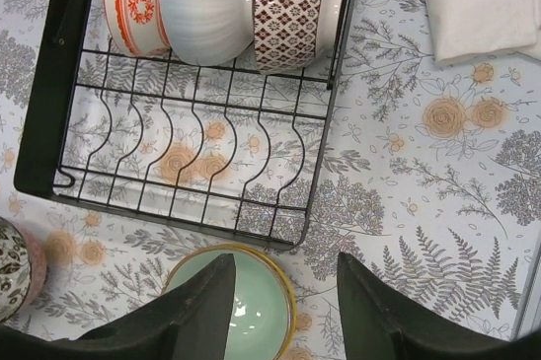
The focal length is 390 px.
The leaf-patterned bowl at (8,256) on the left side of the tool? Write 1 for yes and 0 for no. 1
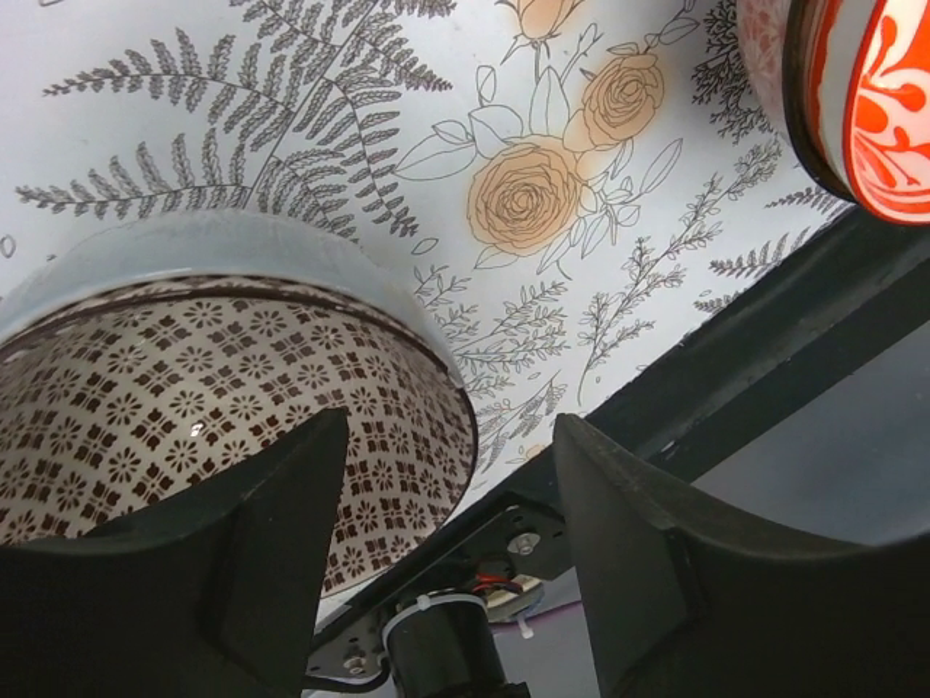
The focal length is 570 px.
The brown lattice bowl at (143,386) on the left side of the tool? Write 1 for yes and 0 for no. 1
